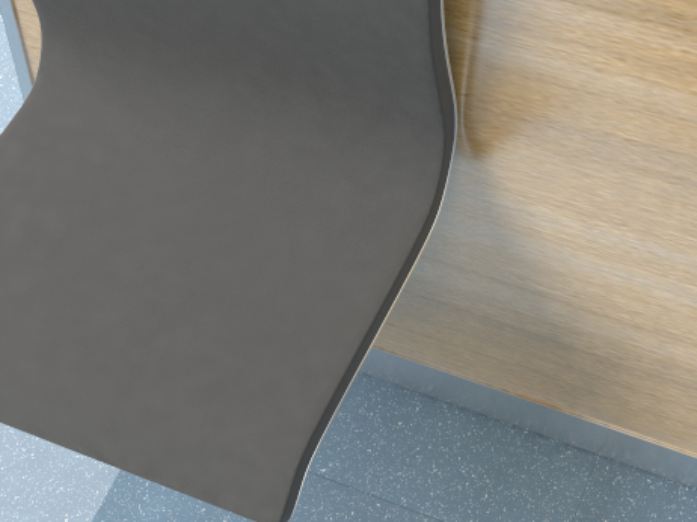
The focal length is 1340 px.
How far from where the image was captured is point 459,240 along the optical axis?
148 cm

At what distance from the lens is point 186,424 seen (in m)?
1.29

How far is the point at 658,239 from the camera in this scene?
134 centimetres

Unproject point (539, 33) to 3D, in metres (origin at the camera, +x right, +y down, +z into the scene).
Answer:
(0.18, -0.21, 1.24)

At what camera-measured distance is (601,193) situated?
1337 millimetres

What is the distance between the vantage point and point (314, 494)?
166 centimetres

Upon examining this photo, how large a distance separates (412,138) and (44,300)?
1.31 ft

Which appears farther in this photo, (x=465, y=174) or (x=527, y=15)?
(x=465, y=174)

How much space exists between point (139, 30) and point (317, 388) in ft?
1.45

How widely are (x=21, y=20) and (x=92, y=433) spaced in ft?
1.75

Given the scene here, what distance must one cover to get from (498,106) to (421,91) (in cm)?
9

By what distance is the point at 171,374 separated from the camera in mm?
1311

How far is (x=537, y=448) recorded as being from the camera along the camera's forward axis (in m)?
1.63

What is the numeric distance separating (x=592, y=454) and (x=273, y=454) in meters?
0.51

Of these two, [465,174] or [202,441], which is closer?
[202,441]

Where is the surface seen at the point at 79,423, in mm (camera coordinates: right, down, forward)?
(-254, 153, 1324)

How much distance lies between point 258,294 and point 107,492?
496mm

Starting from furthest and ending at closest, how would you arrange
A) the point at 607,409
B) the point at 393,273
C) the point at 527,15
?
1. the point at 607,409
2. the point at 393,273
3. the point at 527,15

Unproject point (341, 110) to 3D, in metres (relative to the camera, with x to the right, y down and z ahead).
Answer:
(-0.01, -0.15, 1.38)

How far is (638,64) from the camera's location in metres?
1.21

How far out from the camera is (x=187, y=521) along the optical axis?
5.51 feet

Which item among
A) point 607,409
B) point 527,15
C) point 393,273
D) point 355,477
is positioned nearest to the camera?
point 527,15
